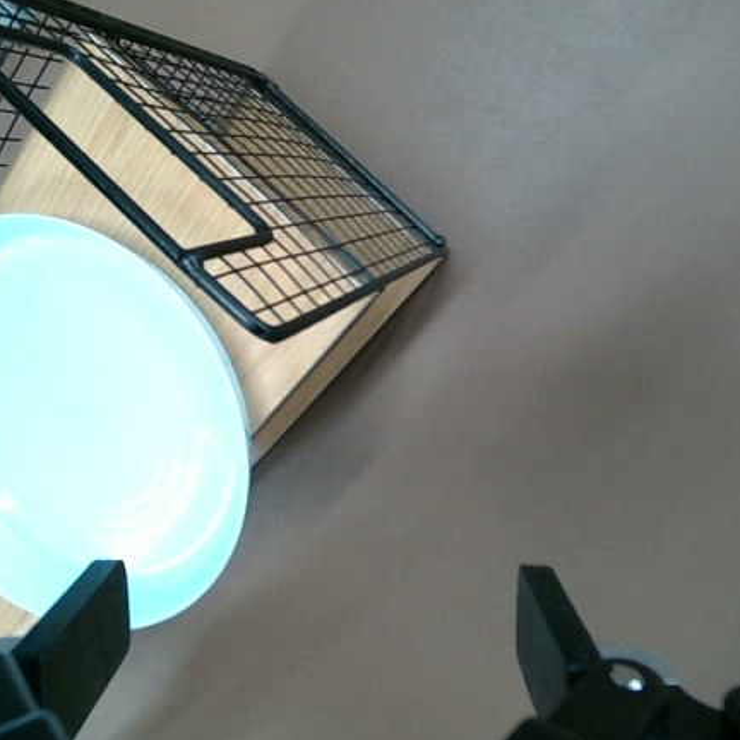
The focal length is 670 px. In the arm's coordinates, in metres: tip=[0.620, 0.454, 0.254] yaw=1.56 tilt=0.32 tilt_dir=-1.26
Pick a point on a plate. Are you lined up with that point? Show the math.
Plate: at (65, 413)
Spot straight below the gripper: (481, 346)
Error right in the image ≈ -0.165 m
Error up in the image ≈ -0.004 m
Image right, in the arm's axes = (cos(yaw), sin(yaw)) = (cos(1.56), sin(1.56)) = (0.011, 1.000)
Image up, in the arm's axes = (-sin(yaw), cos(yaw)) = (-1.000, 0.011)
Move = error right × image right + error up × image up = -0.165 × (0.011, 1.000) + (-0.004) × (-1.000, 0.011) = (0.002, -0.165) m
New position = tip + move = (0.620, 0.454) + (0.002, -0.165) = (0.622, 0.289) m
Length of the move = √(0.002² + (-0.165)²) = 0.165 m
Lined up (within 0.02 m)? 0.165 ≥ 0.02, so no
